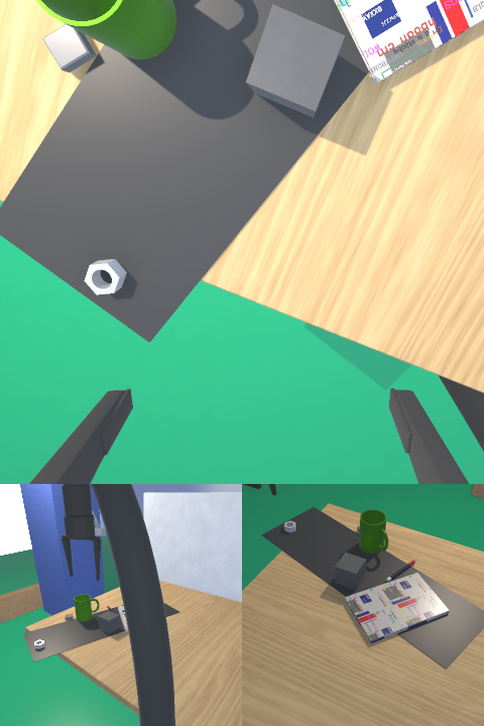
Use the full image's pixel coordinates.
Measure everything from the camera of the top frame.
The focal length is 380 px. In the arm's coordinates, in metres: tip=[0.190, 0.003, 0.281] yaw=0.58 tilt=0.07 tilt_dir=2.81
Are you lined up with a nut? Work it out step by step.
Nut: pixel (98, 280)
Where the gripper would land: (290, 231)
Offset right in the image ≈ -0.200 m
Offset up in the image ≈ -0.052 m
Image right, in the arm's axes = (cos(yaw), sin(yaw)) = (cos(0.58), sin(0.58)) = (0.836, 0.548)
Image up, in the arm's axes = (-sin(yaw), cos(yaw)) = (-0.548, 0.836)
Move = offset right · image right + offset up · image up = -0.200 · (0.836, 0.548) + (-0.052) · (-0.548, 0.836) = (-0.139, -0.153) m
Goal = tip + move = (0.190, 0.003) + (-0.139, -0.153) = (0.051, -0.150) m
Length of the move = √((-0.139)² + (-0.153)²) = 0.207 m
Lined up (within 0.02 m)? 0.207 ≥ 0.02, so no
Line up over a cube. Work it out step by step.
Cube: pixel (293, 60)
Where the gripper would land: (290, 231)
Offset right in the image ≈ 0.004 m
Offset up in the image ≈ 0.149 m
Image right, in the arm's axes = (cos(yaw), sin(yaw)) = (cos(0.58), sin(0.58)) = (0.836, 0.548)
Image up, in the arm's axes = (-sin(yaw), cos(yaw)) = (-0.548, 0.836)
Move = offset right · image right + offset up · image up = 0.004 · (0.836, 0.548) + 0.149 · (-0.548, 0.836) = (-0.078, 0.127) m
Goal = tip + move = (0.190, 0.003) + (-0.078, 0.127) = (0.112, 0.130) m
Length of the move = √((-0.078)² + 0.127²) = 0.149 m
Already lined up (within 0.02 m)? 0.149 ≥ 0.02, so no
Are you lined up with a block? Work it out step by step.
Block: pixel (68, 47)
Where the gripper would land: (290, 231)
Offset right in the image ≈ -0.199 m
Offset up in the image ≈ 0.170 m
Image right, in the arm's axes = (cos(yaw), sin(yaw)) = (cos(0.58), sin(0.58)) = (0.836, 0.548)
Image up, in the arm's axes = (-sin(yaw), cos(yaw)) = (-0.548, 0.836)
Move = offset right · image right + offset up · image up = -0.199 · (0.836, 0.548) + 0.170 · (-0.548, 0.836) = (-0.260, 0.033) m
Goal = tip + move = (0.190, 0.003) + (-0.260, 0.033) = (-0.070, 0.036) m
Length of the move = √((-0.260)² + 0.033²) = 0.262 m
Lined up (within 0.02 m)? 0.262 ≥ 0.02, so no
